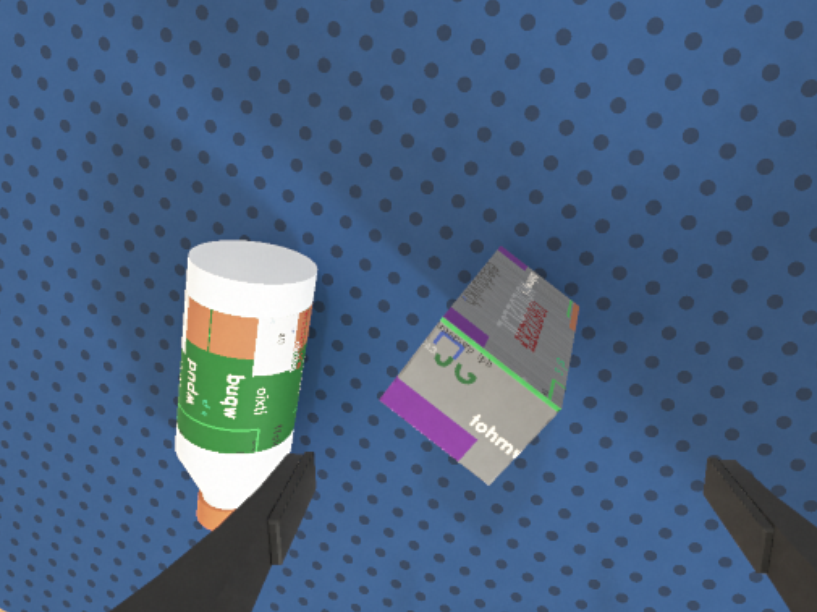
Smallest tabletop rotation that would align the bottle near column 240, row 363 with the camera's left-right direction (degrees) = 78
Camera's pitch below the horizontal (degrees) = 64
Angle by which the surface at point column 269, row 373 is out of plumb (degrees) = 37
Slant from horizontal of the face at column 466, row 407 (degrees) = 0
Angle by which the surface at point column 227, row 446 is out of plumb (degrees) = 67
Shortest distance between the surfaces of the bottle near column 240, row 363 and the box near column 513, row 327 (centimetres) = 6.0
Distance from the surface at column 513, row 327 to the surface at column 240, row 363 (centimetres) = 12.5
